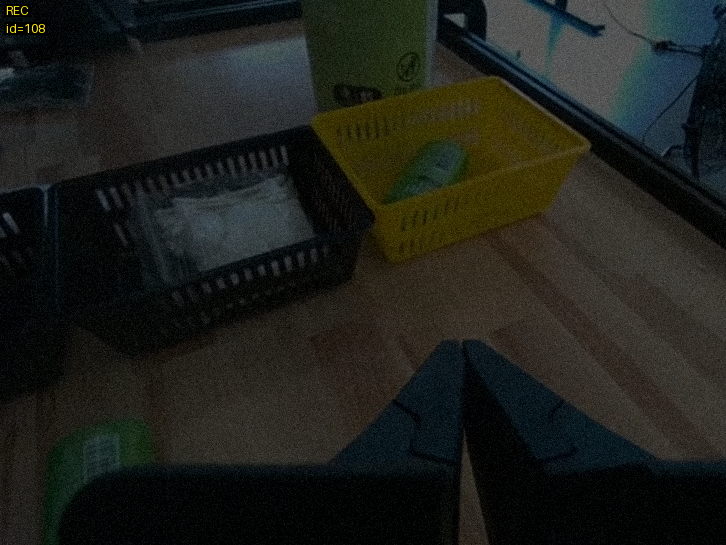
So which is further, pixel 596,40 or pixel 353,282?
Given pixel 596,40 and pixel 353,282, the farther one from the lens is pixel 596,40.

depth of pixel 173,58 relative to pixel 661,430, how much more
Behind pixel 661,430, at a greater camera distance, sits pixel 173,58, by 32.6 centimetres.

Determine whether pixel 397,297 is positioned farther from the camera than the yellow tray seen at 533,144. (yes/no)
No

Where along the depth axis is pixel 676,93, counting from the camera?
From the viewpoint of this photo, pixel 676,93 is 222.8 centimetres away.

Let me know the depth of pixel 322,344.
The estimated depth of pixel 322,344 from the camera is 27.4 centimetres.

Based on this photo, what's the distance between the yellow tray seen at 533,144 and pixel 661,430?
The distance separating the yellow tray seen at 533,144 and pixel 661,430 is roughly 20.8 centimetres.

